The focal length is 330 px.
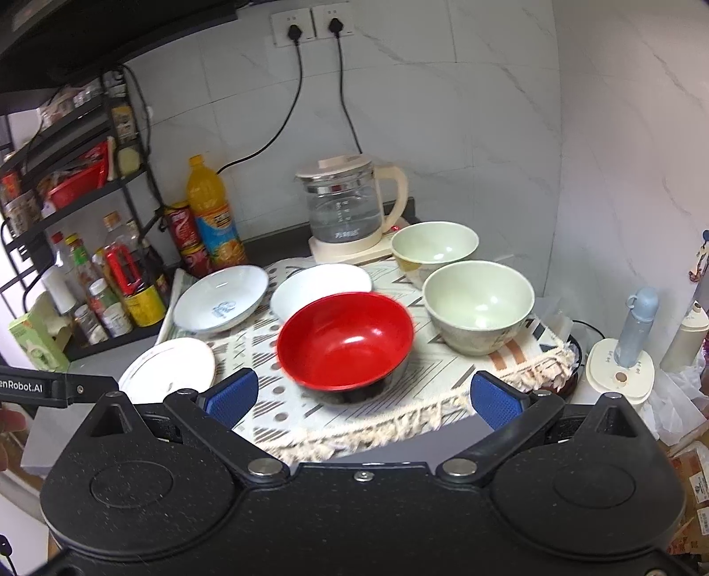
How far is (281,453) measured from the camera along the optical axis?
357mm

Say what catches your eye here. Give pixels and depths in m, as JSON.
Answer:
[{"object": "green bowls", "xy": [434, 247], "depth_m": 0.605}, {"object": "blue bottle", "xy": [636, 325], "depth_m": 0.542}, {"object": "red bowl", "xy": [346, 339], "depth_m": 0.451}]

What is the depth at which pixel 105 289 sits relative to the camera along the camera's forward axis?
532 millimetres

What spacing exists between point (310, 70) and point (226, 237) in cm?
40.7

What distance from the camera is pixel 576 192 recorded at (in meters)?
0.86

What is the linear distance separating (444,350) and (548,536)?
1.367 ft

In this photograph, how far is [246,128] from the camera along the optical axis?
0.62m

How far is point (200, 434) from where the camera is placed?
65 mm

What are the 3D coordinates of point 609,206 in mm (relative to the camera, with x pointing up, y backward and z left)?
(259, -747, -726)

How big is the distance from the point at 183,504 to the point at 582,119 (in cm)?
111.1

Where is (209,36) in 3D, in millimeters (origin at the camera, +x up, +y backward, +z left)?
(539, -473, 321)

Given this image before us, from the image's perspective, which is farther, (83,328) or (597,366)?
(597,366)

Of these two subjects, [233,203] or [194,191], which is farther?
[233,203]

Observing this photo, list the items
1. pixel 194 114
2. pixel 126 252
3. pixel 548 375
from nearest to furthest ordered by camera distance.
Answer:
1. pixel 548 375
2. pixel 126 252
3. pixel 194 114

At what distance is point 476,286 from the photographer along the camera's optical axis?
47.6cm

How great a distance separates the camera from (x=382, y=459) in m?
0.37

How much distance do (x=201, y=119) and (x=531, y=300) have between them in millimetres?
708

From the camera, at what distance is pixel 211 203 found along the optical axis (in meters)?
0.60
